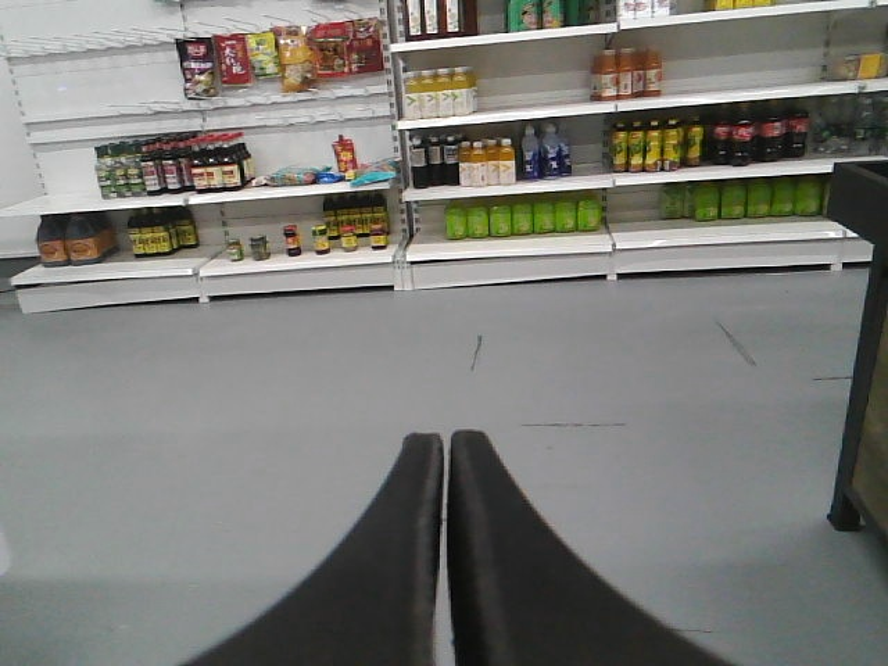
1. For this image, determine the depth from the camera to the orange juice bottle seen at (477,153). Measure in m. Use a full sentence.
From where the picture was taken, the orange juice bottle seen at (477,153) is about 2.845 m away.
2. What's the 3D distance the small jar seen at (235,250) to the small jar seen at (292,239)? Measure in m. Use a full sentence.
distance from the small jar seen at (235,250) to the small jar seen at (292,239) is roughly 0.283 m
